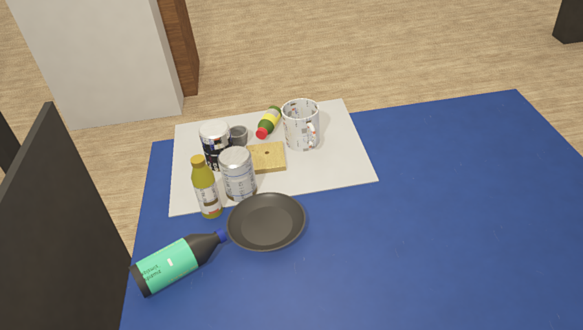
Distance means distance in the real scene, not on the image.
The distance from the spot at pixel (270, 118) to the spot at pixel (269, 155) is 12.3 cm.
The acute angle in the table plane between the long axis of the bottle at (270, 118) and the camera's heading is 23 deg.
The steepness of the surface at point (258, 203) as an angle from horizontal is 29 deg.
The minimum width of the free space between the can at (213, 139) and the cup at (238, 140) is 2.3 cm.
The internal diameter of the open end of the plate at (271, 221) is 16.1 cm.
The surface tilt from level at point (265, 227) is 0 deg.
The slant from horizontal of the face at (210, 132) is 0 deg.
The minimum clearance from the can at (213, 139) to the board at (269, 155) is 2.7 cm.
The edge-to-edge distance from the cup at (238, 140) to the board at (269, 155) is 1.5 cm.
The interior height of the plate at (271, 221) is 1.6 cm.
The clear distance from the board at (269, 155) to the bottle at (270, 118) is 2.1 cm.
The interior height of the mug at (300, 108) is 9.7 cm.
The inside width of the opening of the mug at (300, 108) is 8.8 cm.
